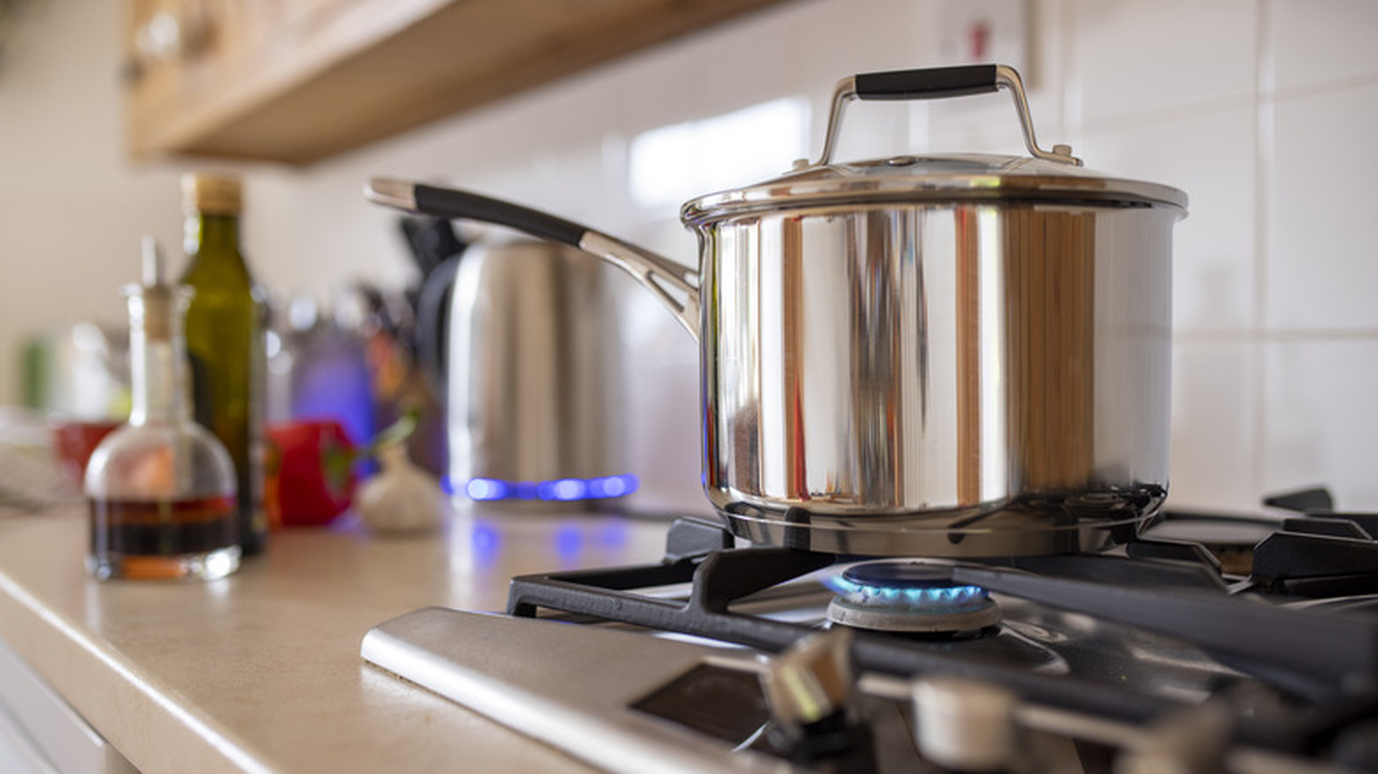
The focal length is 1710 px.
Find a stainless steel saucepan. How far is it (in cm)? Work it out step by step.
Location: (919, 341)
Edge pixels: (368, 193), (1166, 391)
Apparent size = √((1166 − 368)² + (391 − 193)²) = 822 px
Actual size ≈ 34.8 cm
Depth = focal length × actual size / apparent size = 1710 × 34.8 / 822 = 72.4 cm
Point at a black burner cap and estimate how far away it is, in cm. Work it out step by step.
Location: (900, 575)
Edge pixels: (843, 573), (951, 576)
Apparent size = √((951 − 843)² + (576 − 573)²) = 108 px
Actual size ≈ 4.9 cm
Depth = focal length × actual size / apparent size = 1710 × 4.9 / 108 = 77.6 cm
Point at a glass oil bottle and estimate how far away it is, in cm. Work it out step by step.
Location: (159, 458)
Edge pixels: (149, 239), (166, 578)
Apparent size = √((166 − 149)² + (578 − 239)²) = 339 px
Actual size ≈ 20.4 cm
Depth = focal length × actual size / apparent size = 1710 × 20.4 / 339 = 102.9 cm
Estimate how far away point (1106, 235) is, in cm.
73.1
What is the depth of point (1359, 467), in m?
0.959
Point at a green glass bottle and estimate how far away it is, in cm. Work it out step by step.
Location: (225, 338)
Edge pixels: (204, 175), (253, 553)
Apparent size = √((253 − 204)² + (553 − 175)²) = 381 px
Actual size ≈ 25.7 cm
Depth = focal length × actual size / apparent size = 1710 × 25.7 / 381 = 115.3 cm
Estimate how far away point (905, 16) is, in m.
1.184
